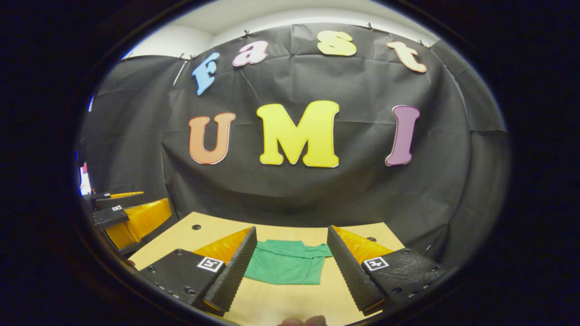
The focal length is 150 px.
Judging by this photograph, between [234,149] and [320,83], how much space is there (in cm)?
51.2

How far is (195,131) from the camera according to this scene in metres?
0.67

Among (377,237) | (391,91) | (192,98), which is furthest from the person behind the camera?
(192,98)

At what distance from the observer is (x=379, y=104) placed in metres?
0.44

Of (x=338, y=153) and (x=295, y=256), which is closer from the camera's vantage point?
(x=295, y=256)

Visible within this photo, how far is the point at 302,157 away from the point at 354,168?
0.22 m

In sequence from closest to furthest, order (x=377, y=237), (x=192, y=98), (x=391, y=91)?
1. (x=391, y=91)
2. (x=377, y=237)
3. (x=192, y=98)

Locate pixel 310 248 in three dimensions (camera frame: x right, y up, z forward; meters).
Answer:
(0.086, -0.304, 0.497)

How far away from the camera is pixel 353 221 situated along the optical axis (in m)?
0.64

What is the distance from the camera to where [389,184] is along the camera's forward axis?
0.55m

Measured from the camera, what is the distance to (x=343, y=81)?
44.9 centimetres

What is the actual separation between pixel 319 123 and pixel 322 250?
1.808ft

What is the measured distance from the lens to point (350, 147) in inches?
21.22

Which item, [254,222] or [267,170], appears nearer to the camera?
[267,170]

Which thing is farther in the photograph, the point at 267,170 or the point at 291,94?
the point at 267,170

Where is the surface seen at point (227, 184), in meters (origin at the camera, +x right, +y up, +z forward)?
(-0.308, -0.044, 0.720)

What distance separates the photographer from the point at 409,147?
0.45 m

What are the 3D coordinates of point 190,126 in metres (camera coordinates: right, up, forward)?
(-0.555, 0.332, 0.668)

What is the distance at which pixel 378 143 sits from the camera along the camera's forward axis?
49.5 cm

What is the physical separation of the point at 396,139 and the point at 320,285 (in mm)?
652

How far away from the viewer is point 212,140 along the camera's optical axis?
671 millimetres

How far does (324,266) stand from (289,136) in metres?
0.58

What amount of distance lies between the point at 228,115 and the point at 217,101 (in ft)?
0.42
